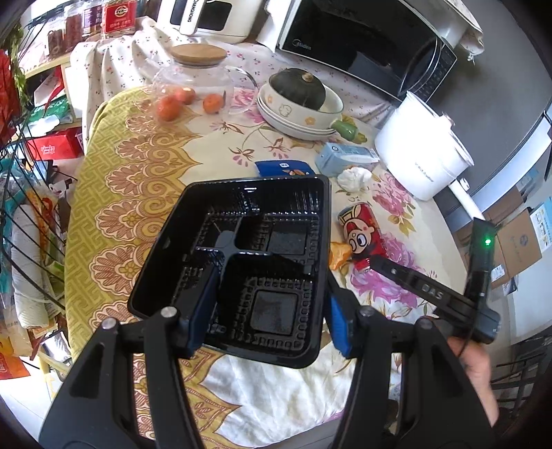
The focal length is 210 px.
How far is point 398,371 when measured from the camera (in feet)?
0.647

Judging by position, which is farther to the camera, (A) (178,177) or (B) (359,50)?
(B) (359,50)

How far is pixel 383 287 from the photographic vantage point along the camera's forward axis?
0.261 metres

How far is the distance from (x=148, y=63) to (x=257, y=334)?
0.499 meters

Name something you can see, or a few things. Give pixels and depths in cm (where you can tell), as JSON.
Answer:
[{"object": "black compartment tray", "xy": [242, 263], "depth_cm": 12.0}, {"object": "dark squash", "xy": [297, 100], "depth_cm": 30.7}, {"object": "wire rack", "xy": [24, 193]}, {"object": "glass jar", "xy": [204, 79]}]

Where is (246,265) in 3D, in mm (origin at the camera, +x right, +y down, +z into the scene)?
(-12, 27, 120)

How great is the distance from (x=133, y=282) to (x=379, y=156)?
0.530m

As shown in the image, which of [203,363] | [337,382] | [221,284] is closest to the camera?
[221,284]

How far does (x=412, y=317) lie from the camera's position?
0.247 m

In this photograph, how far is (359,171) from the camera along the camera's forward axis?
12.00 inches

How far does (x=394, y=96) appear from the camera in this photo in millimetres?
416

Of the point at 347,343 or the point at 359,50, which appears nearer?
the point at 347,343

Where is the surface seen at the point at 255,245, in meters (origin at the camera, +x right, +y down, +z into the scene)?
(-0.007, 0.018, 0.136)

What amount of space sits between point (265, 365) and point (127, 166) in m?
0.292

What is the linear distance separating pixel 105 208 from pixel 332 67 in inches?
19.48

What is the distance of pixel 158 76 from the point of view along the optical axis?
23.7 cm

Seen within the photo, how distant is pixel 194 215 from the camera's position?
0.155m

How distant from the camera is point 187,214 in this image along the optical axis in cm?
15.1
